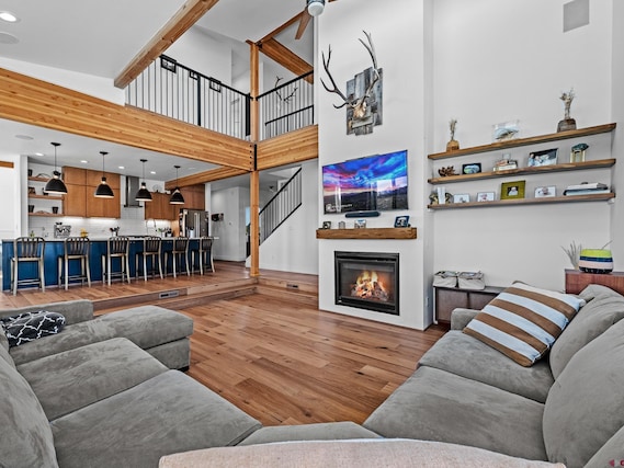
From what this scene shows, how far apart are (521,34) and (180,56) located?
6.82 metres

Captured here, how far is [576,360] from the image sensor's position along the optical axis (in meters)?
1.24

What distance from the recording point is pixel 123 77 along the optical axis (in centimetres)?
420

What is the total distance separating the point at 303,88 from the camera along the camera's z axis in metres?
8.55

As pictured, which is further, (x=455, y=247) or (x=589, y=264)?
(x=455, y=247)

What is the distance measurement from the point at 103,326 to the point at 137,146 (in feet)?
11.7

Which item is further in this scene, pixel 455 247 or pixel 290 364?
pixel 455 247

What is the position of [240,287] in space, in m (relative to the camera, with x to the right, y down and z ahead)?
(-1.41, 1.05, 5.98)

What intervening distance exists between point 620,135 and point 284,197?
6311mm

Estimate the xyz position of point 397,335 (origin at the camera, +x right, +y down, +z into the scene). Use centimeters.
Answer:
(99, 119, 366)

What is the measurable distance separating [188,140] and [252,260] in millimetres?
2681

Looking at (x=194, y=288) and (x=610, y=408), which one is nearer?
(x=610, y=408)

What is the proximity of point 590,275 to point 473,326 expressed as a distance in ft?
4.12

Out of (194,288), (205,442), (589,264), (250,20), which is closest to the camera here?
(205,442)

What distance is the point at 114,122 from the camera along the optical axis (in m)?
4.49

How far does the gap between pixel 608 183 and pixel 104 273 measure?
780cm

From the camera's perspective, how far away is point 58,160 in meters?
6.72

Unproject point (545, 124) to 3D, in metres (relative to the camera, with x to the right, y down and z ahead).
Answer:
(2.58, -1.22, 3.55)

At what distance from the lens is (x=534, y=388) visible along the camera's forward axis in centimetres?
151

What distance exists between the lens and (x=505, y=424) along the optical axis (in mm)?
1190

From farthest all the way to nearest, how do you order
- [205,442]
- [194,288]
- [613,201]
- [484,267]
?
[194,288], [484,267], [613,201], [205,442]

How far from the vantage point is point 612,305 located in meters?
1.63

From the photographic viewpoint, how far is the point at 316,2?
134 inches
